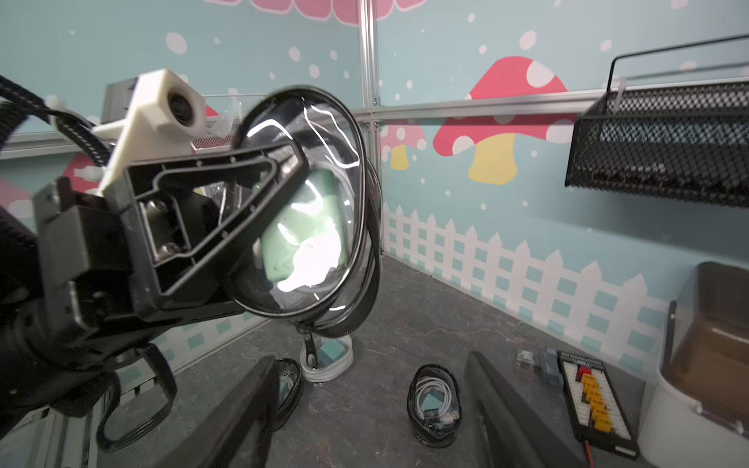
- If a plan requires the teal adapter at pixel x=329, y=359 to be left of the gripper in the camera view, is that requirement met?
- yes
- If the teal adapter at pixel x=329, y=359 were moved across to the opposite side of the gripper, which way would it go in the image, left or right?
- right
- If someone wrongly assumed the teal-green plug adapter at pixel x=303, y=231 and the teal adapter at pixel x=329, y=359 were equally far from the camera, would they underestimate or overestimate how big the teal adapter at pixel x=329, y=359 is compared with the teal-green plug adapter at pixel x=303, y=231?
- underestimate
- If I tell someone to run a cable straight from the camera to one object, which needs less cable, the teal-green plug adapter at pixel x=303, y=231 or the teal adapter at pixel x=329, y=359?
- the teal-green plug adapter
